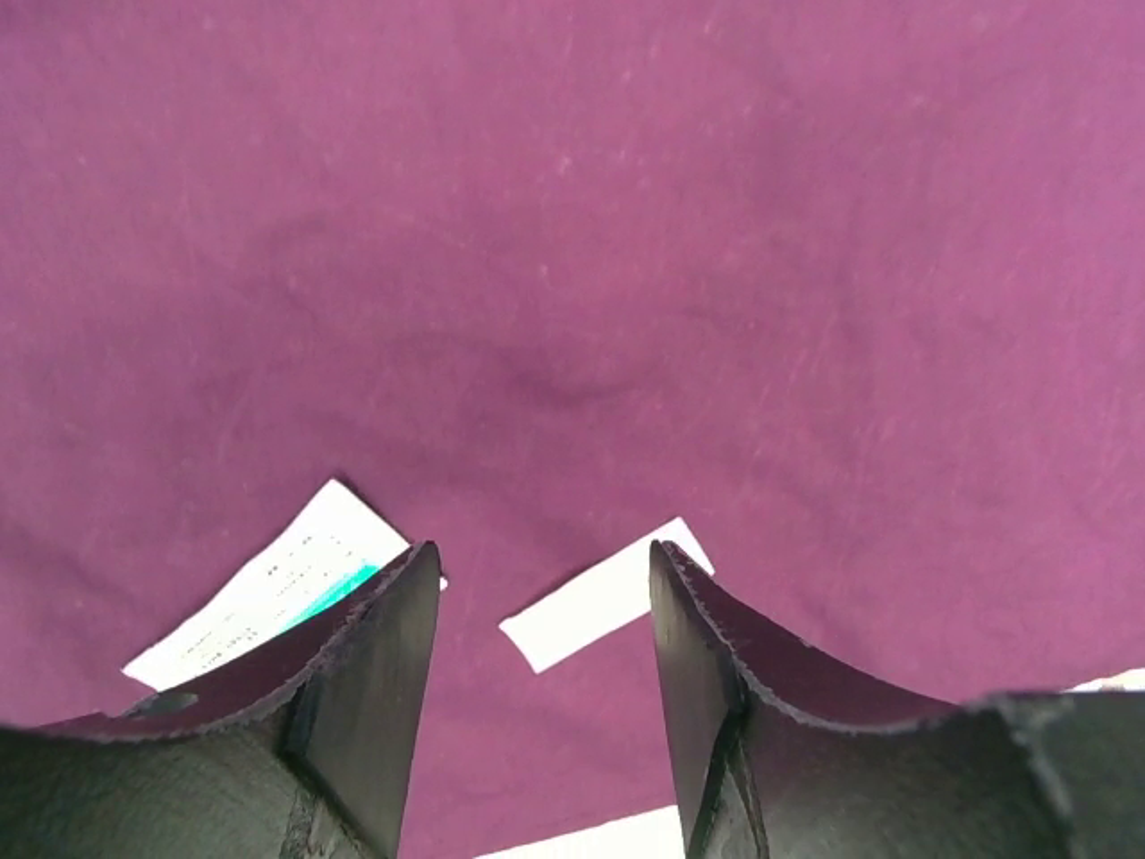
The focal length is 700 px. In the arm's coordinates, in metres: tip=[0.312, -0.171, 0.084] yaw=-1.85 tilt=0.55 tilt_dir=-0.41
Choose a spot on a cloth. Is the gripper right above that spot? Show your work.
Cloth: pixel (569, 276)
Where the gripper would land: (536, 450)
Error right in the picture ≈ 0.010 m
Error up in the picture ≈ 0.052 m
Picture right, in the arm's axes = (cos(yaw), sin(yaw)) = (cos(-1.85), sin(-1.85)) = (-0.276, -0.961)
Picture up, in the arm's axes = (-sin(yaw), cos(yaw)) = (0.961, -0.276)
Move = error right · picture right + error up · picture up = 0.010 · (-0.276, -0.961) + 0.052 · (0.961, -0.276) = (0.047, -0.024) m
Goal = tip + move = (0.312, -0.171) + (0.047, -0.024) = (0.359, -0.195) m
Distance to move = √(0.047² + (-0.024)²) = 0.053 m
Lined up (within 0.02 m)? 0.053 ≥ 0.02, so no
